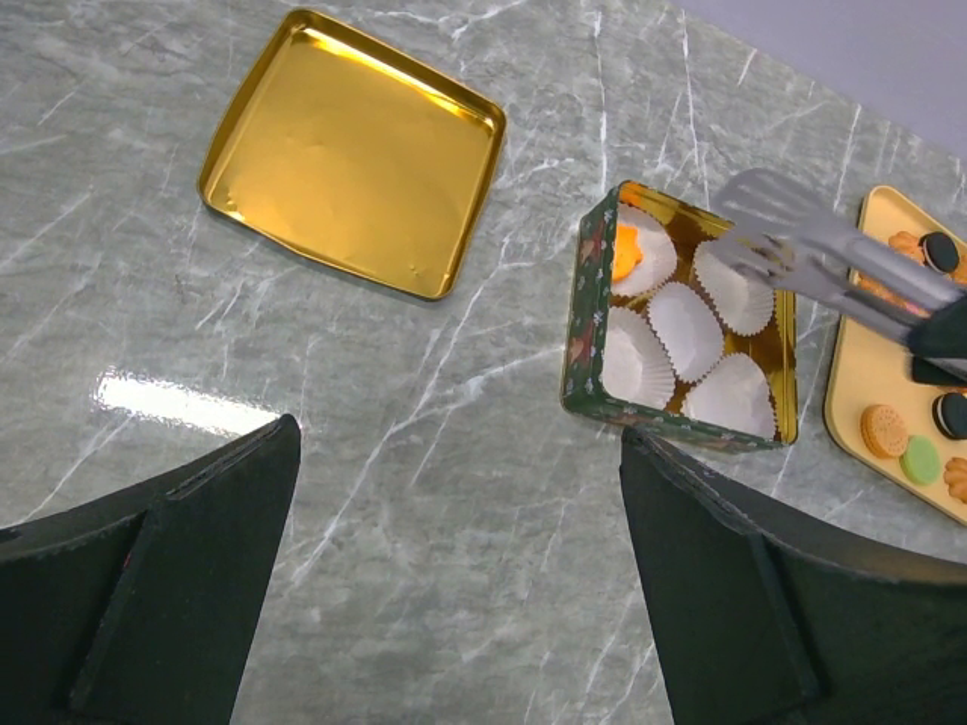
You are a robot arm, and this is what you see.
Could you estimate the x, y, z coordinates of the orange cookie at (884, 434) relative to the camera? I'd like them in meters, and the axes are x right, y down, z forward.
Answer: (0.358, 0.060, 0.520)
